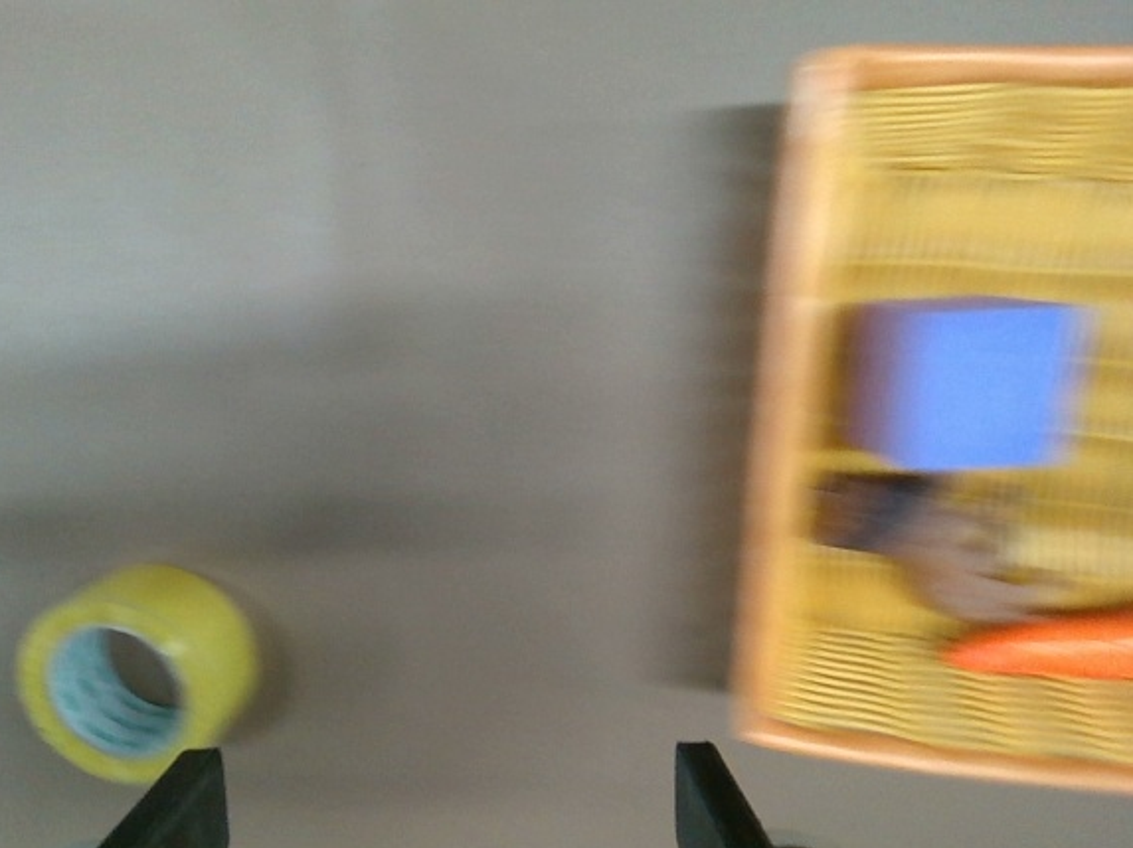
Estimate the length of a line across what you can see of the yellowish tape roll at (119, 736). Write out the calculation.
Actual size ≈ 12.1 cm
Edges: (38, 730), (242, 613)
Size in the image = √((242 - 38)² + (730 - 613)²) = 235 px
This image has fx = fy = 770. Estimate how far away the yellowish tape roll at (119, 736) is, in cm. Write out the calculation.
Depth = focal length · actual size / size in the image = 770 · 12.1 / 235 = 39.6 cm
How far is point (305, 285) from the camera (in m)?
0.377
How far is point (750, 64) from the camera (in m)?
0.327
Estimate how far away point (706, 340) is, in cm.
35.8
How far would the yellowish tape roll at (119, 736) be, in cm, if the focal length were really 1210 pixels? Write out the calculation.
Depth = focal length · actual size / size in the image = 1210 · 12.1 / 235 = 62.3 cm
